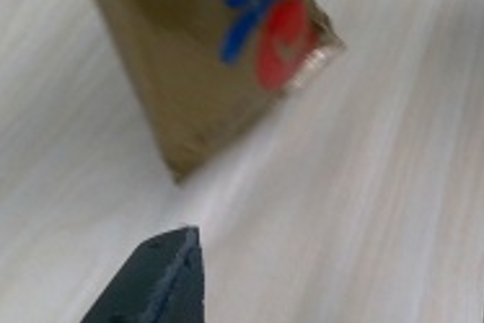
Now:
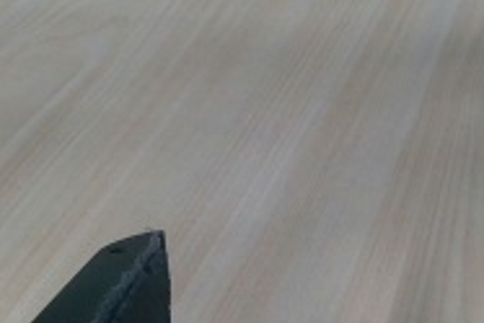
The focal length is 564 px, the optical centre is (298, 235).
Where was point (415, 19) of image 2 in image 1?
[408, 190]
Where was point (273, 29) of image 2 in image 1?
[276, 207]
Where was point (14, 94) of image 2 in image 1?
[33, 294]
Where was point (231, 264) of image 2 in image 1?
out of view
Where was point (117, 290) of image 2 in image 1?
on the gripper
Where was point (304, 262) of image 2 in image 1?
out of view
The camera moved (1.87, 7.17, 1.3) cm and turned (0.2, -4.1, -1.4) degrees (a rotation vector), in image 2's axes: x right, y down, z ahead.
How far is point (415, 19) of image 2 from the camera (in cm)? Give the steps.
Match in image 1: (408, 190)
Lens distortion: small
With the camera's turn undone = (408, 190) rotated by (-0.2, 4.1, 1.4) degrees = (452, 194)
Disparity in y = 194 - 19 = 175 px
Pixels from centre = 194 - 235 = -41 px
Depth = (focal length · move down - pixels from centre · move ahead) / disparity = (564 · 7.17 - (-41) · 1.3) / 175 = (4043.88 - (-53.3)) / 175 = 4097.18 / 175 = 23.4 cm
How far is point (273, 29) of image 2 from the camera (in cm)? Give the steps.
Match in image 1: (276, 207)
Lens distortion: small
With the camera's turn undone = (276, 207) rotated by (-0.2, 4.1, 1.4) degrees = (317, 209)
Disparity in y = 209 - 29 = 180 px
Pixels from centre = 209 - 235 = -26 px
Depth = (focal length · move down - pixels from centre · move ahead) / disparity = (564 · 7.17 - (-26) · 1.3) / 180 = (4043.88 - (-33.8)) / 180 = 4077.68 / 180 = 22.7 cm
